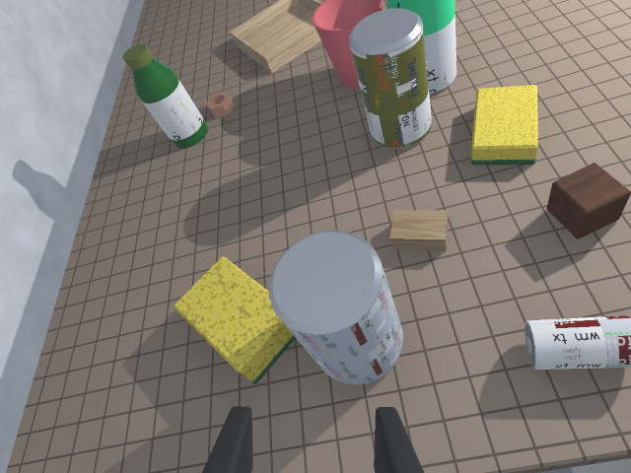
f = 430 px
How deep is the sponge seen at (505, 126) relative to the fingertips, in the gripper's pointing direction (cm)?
Roughly 29.2 cm.
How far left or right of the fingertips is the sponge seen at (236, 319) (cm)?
6.5 cm left, more or less.
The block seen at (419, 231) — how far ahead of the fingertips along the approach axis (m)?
The block seen at (419, 231): 0.244 m.
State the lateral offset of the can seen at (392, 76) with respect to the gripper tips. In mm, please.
Approximately 70 mm right.
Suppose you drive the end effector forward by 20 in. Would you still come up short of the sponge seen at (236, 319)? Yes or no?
No
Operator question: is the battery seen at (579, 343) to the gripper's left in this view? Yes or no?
No
